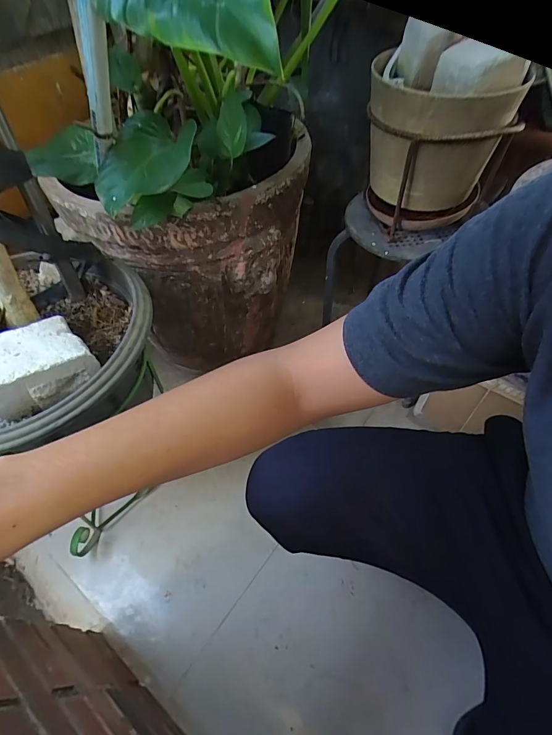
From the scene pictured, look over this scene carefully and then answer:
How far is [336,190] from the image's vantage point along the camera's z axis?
126.4 cm

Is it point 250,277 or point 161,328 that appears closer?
point 250,277

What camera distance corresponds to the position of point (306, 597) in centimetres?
76.6

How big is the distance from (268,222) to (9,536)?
24.58 inches

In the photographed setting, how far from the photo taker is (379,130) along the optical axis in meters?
0.617

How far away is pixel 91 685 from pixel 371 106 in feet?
3.184

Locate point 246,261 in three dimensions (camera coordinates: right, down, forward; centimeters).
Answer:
(-5.5, -19.8, 71.7)

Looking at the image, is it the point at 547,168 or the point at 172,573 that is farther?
the point at 172,573

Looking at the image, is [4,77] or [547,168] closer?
[547,168]

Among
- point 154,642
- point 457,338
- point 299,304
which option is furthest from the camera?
point 299,304

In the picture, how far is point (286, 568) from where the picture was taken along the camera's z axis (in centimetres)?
79.2

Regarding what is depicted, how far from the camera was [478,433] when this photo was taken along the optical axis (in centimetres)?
60.0

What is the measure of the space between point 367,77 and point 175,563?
4.750ft

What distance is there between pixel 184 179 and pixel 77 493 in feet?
1.460

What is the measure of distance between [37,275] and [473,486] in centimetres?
78.5

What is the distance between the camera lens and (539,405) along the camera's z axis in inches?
10.48

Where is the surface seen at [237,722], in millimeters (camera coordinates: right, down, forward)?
(-65, 597, 646)

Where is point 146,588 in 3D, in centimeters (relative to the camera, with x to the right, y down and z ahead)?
(-26.3, 44.8, 77.8)

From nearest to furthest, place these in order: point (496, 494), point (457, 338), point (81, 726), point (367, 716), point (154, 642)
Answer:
1. point (457, 338)
2. point (81, 726)
3. point (496, 494)
4. point (367, 716)
5. point (154, 642)

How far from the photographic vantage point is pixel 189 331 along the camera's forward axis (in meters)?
0.865

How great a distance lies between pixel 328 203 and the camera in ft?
4.210

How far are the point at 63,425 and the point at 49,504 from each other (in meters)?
0.264

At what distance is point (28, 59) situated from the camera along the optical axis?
2.580ft
